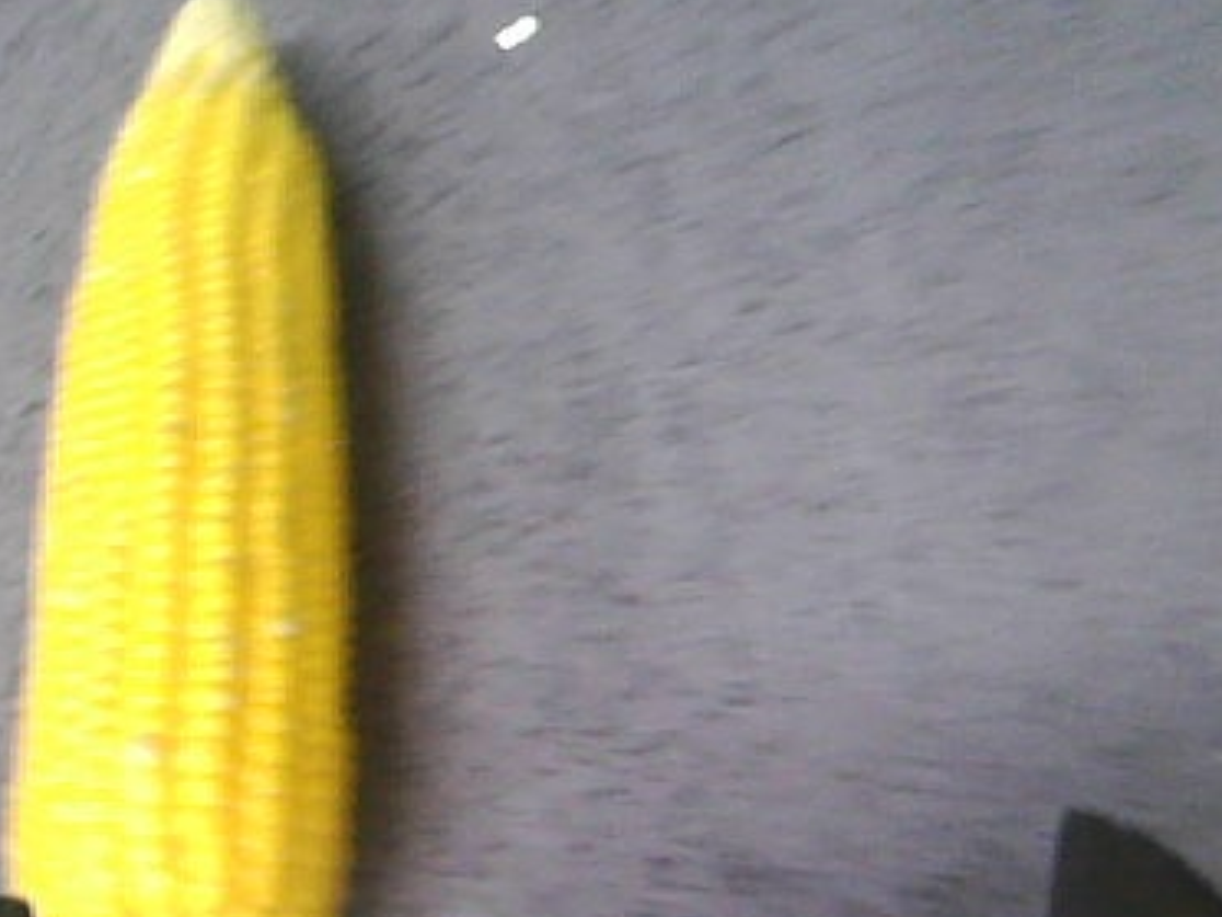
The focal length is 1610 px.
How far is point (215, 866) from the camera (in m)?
0.230
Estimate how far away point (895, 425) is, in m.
0.284
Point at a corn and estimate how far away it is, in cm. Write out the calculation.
Position in the image: (185, 764)
Opposite edges: (43, 484), (342, 500)
Apparent size = √((342 − 43)² + (500 − 484)²) = 299 px
Physical size ≈ 4.7 cm
Distance = focal length × physical size / apparent size = 1610 × 4.7 / 299 = 25.3 cm
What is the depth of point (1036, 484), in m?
0.275
